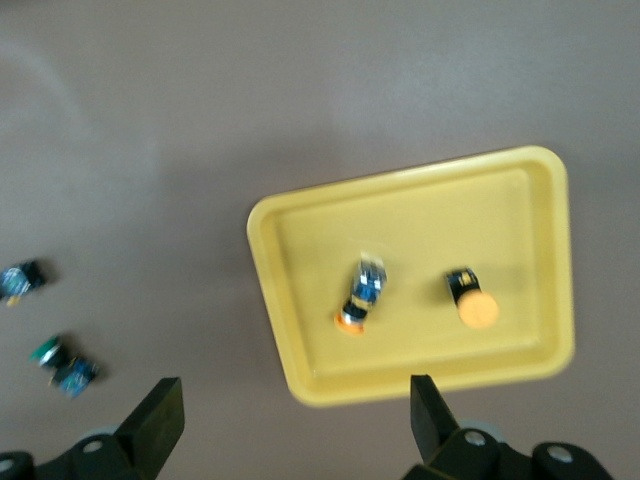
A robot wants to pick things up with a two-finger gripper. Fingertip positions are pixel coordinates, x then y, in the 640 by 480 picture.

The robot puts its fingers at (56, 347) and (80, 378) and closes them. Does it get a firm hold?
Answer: No

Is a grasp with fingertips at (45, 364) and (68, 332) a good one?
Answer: Yes

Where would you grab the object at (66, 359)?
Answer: [[41, 342], [96, 382]]

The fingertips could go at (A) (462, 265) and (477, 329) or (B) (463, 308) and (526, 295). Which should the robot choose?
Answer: A

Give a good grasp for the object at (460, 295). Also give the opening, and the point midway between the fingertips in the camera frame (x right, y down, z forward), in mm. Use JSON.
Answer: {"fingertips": [[445, 312], [495, 283]], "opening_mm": 58, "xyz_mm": [155, 60, 404]}

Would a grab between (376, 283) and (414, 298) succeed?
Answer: No

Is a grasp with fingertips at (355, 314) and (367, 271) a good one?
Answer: No

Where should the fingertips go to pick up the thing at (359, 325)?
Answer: [[340, 287], [380, 303]]

